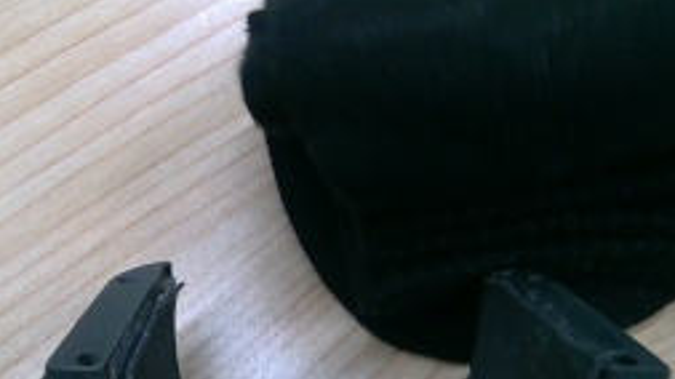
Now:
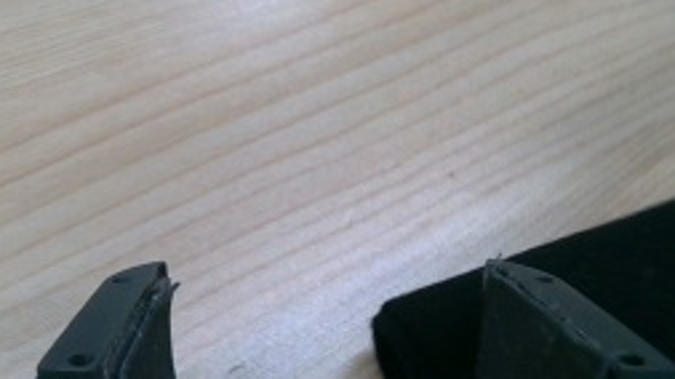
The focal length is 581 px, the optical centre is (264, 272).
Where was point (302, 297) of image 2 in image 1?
[206, 235]
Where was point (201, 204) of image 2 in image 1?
[89, 152]
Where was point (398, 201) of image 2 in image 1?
hidden
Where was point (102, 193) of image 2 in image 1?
out of view
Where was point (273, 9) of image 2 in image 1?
out of view
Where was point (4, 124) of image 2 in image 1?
out of view
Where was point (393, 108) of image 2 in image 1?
hidden
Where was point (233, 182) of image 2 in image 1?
[123, 124]
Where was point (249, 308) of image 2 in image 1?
[147, 255]
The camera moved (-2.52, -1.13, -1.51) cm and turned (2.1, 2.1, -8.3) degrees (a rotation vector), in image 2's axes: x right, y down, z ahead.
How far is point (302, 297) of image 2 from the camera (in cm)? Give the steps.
In image 1: (206, 235)
Lens distortion: small
Corrected for the turn = (206, 235) rotated by (-2.1, -2.1, 8.3) degrees = (189, 247)
Shift in x = 189 - 302 = -113 px
Pixels from centre = 189 - 264 = -75 px
Depth = (focal length · move right - pixels from centre · move ahead) / shift = (581 · (-2.52) - (-75) · (-1.51)) / (-113) = (-1464.12 - 113.25) / (-113) = -1577.37 / (-113) = 14.0 cm
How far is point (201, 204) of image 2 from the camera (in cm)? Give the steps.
In image 1: (89, 152)
Lens distortion: small
Corrected for the turn = (89, 152) rotated by (-2.1, -2.1, 8.3) degrees = (85, 147)
Shift in x = 85 - 201 = -116 px
Pixels from centre = 85 - 264 = -179 px
Depth = (focal length · move right - pixels from centre · move ahead) / shift = (581 · (-2.52) - (-179) · (-1.51)) / (-116) = (-1464.12 - 270.29) / (-116) = -1734.41 / (-116) = 15.0 cm
